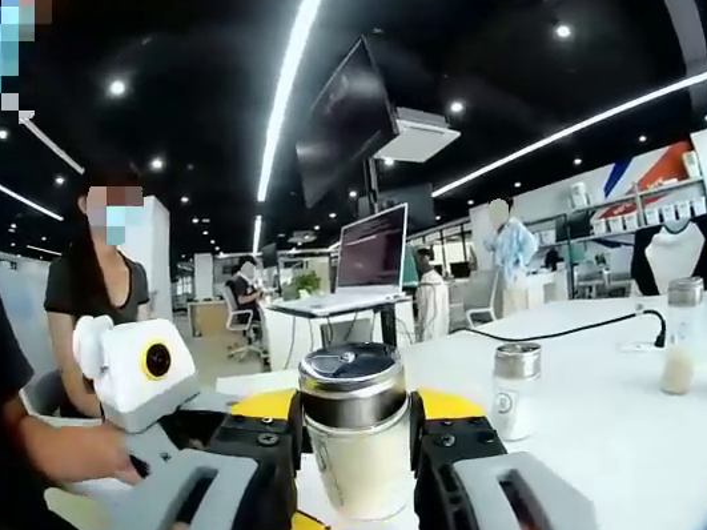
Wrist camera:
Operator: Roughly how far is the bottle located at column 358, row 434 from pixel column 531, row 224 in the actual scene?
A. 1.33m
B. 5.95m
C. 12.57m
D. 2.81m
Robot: B
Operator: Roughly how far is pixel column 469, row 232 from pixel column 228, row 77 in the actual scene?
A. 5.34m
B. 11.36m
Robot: A
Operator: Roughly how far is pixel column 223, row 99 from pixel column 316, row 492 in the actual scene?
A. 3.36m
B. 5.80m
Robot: A
